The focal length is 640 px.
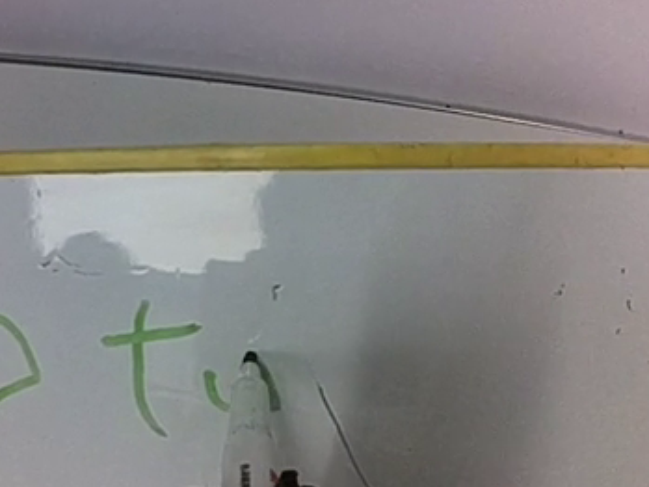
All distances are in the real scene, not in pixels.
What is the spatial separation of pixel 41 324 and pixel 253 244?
0.189 feet

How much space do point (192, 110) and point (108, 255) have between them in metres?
0.40

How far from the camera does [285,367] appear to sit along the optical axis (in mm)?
149

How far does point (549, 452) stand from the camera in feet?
0.50

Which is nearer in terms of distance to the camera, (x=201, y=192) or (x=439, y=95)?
(x=201, y=192)

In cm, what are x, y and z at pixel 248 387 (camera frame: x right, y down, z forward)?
(-1.7, 3.3, 14.2)

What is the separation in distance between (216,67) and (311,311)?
498 millimetres

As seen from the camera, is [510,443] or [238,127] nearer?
[510,443]

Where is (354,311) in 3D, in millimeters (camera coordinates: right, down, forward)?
(7, 16, 147)

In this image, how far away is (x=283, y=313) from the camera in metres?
0.15

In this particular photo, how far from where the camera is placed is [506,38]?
0.49m

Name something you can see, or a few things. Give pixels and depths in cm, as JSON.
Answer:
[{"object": "white marker", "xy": [248, 463], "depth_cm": 9.3}]

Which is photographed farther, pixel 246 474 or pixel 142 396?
pixel 142 396

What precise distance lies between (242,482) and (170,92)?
1.654ft

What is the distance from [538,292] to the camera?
14.6 cm

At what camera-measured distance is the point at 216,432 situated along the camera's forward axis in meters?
0.15

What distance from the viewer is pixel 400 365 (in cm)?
14.9

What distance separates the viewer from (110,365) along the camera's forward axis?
0.15 meters
